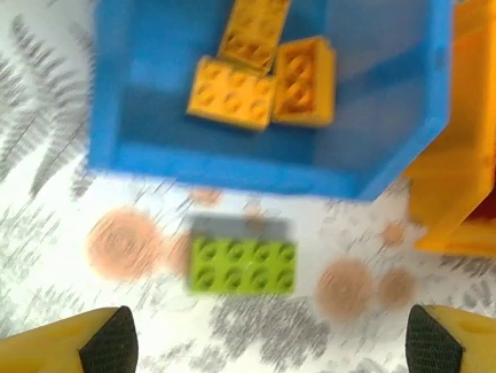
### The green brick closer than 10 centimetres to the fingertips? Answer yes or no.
No.

